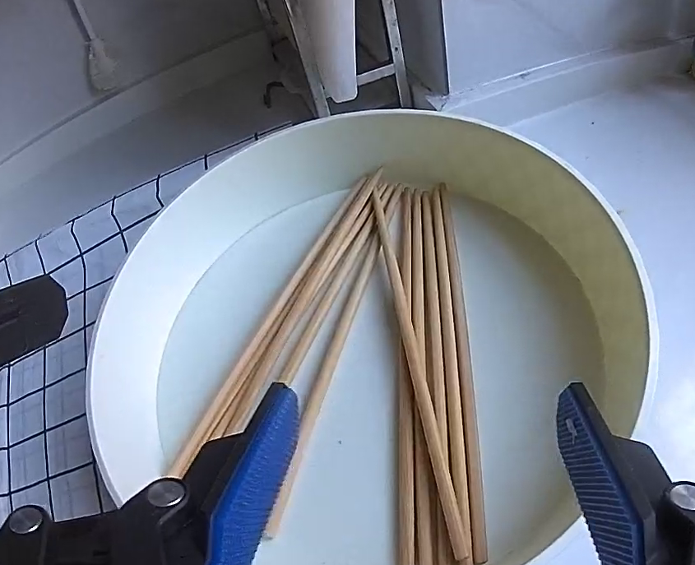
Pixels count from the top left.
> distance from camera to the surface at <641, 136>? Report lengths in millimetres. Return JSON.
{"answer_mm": 362}
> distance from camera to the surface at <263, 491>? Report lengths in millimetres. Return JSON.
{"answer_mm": 93}
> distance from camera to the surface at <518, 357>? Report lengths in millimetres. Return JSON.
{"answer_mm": 257}
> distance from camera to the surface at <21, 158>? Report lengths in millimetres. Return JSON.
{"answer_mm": 522}
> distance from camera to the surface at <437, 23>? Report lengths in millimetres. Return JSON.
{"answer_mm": 327}
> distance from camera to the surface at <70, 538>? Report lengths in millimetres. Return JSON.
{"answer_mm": 70}
